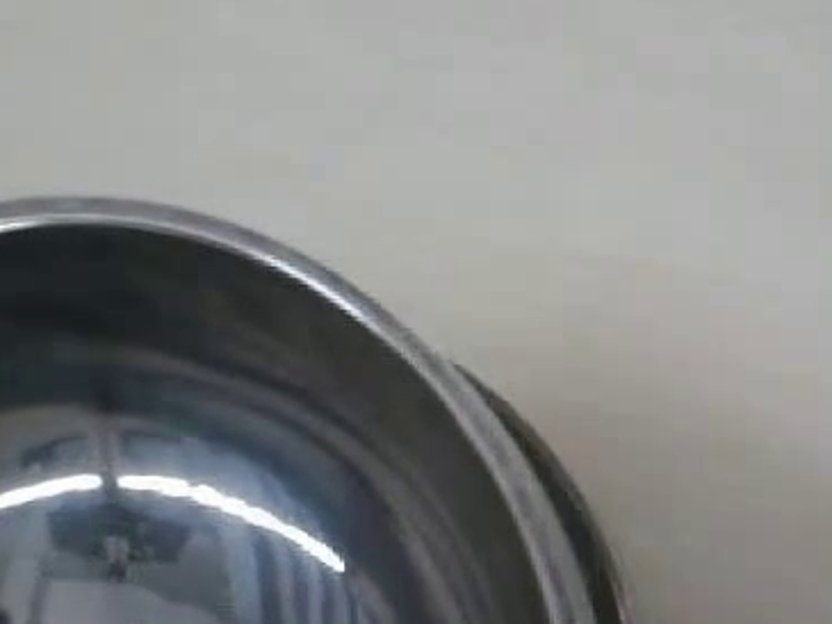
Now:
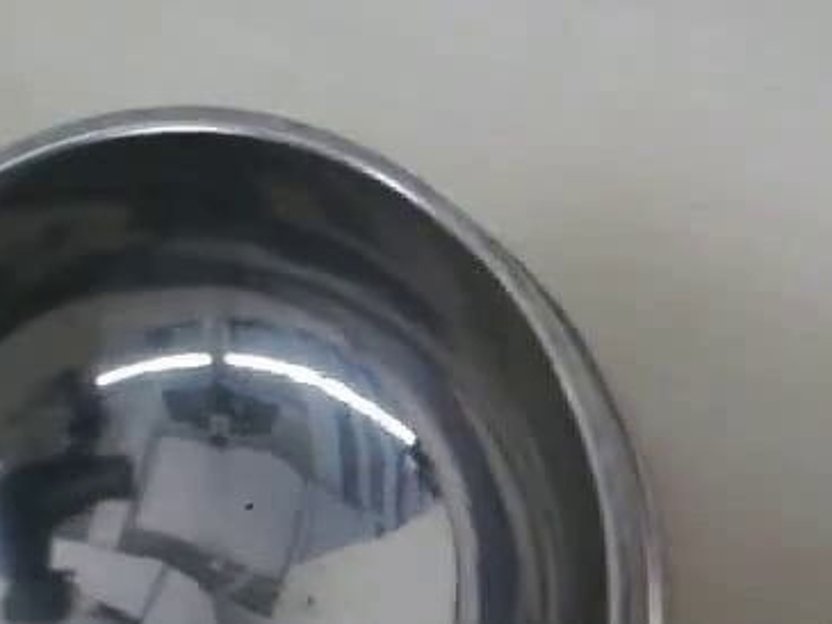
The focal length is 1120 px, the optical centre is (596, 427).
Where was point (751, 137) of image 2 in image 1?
[723, 293]
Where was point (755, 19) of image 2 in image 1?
[721, 184]
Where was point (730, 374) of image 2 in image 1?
[718, 518]
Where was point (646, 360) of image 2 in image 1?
[636, 508]
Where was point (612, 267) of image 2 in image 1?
[599, 419]
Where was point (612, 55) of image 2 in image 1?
[589, 220]
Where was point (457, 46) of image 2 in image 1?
[441, 215]
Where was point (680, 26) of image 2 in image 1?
[651, 192]
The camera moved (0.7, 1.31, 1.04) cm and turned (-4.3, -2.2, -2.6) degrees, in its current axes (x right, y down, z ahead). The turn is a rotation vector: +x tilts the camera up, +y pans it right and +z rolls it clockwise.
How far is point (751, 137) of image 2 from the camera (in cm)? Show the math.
Same point in image 1: (723, 293)
Lens distortion: small
With the camera's turn undone = (723, 293) rotated by (4.3, 2.2, 2.6) degrees = (777, 213)
Shift in y = 213 - 137 = 76 px
Pixels from centre = 213 - 427 = -214 px
Depth = (focal length · move down - pixels from centre · move ahead) / shift = (1120 · 1.31 - (-214) · 1.04) / 76 = (1467.2 - (-222.56)) / 76 = 1689.76 / 76 = 22.2 cm
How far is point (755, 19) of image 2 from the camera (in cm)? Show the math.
Same point in image 1: (721, 184)
Lens distortion: small
With the camera's turn undone = (721, 184) rotated by (4.3, 2.2, 2.6) degrees = (781, 100)
Shift in y = 100 - 19 = 81 px
Pixels from centre = 100 - 427 = -327 px
Depth = (focal length · move down - pixels from centre · move ahead) / shift = (1120 · 1.31 - (-327) · 1.04) / 81 = (1467.2 - (-340.08)) / 81 = 1807.28 / 81 = 22.3 cm
